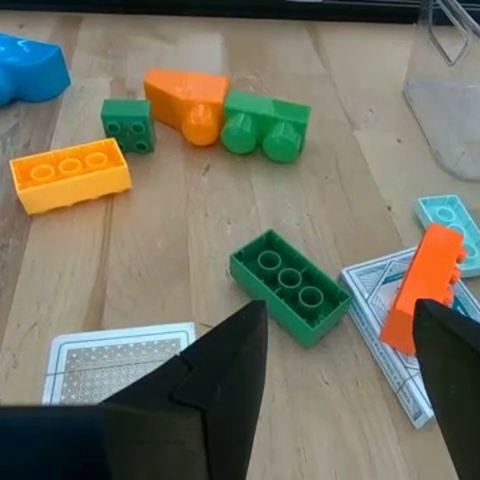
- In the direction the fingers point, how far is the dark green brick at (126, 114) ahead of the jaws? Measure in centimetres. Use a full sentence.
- Measured along the approach axis, the fingertips are short of the dark green brick at (126, 114) by 20.9 centimeters.
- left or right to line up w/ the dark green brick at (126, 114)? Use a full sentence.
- With respect to the fingers, the dark green brick at (126, 114) is located on the left.
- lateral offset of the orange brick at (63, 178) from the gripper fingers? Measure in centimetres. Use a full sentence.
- Measured left/right from the fingertips, the orange brick at (63, 178) sits 15.6 centimeters to the left.
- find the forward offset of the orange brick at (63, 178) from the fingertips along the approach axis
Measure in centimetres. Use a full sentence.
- Along where the gripper points, the separation between its tips and the orange brick at (63, 178) is 16.5 centimeters.
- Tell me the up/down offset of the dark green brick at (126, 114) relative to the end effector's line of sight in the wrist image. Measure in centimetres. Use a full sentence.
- In the end effector frame, the vertical misalignment between the approach axis and the dark green brick at (126, 114) is 3.5 centimeters up.
